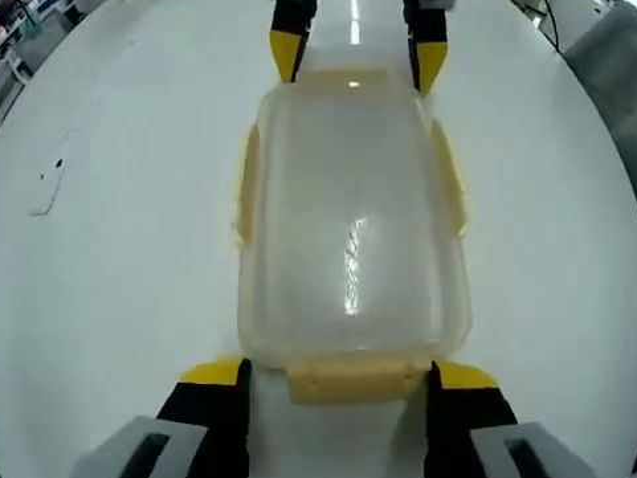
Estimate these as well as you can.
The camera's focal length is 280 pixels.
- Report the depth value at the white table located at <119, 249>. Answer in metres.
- 0.149 metres.
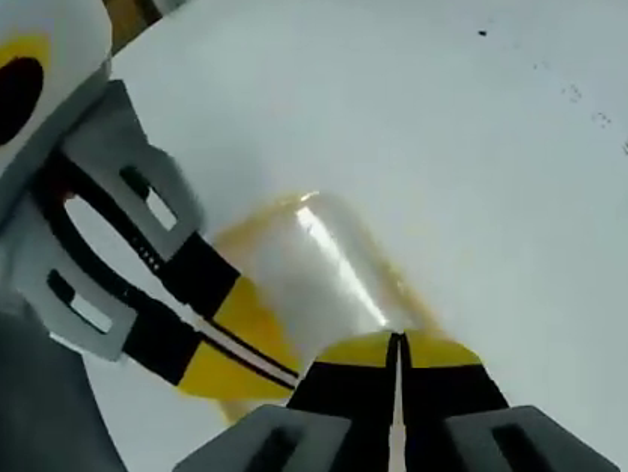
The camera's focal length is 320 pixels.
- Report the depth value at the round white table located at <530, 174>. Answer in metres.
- 0.207 metres.
